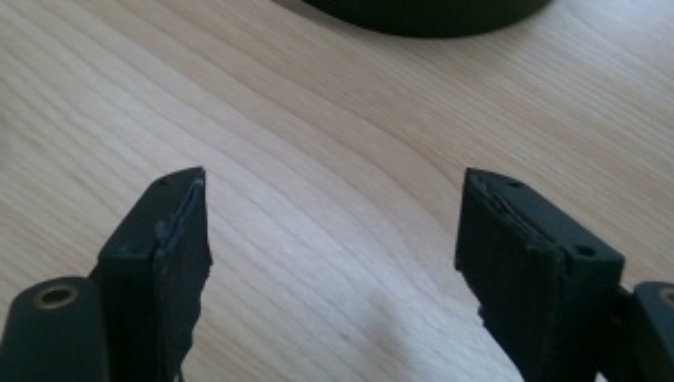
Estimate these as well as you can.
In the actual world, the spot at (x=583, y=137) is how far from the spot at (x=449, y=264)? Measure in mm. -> 71 millimetres
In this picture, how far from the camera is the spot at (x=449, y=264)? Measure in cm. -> 15.7 centimetres
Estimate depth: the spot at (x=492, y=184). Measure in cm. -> 9.2 centimetres
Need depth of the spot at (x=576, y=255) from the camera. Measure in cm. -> 7.0 centimetres
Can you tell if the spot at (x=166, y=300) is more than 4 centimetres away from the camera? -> yep
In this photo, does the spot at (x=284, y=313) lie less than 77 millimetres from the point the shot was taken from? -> nope
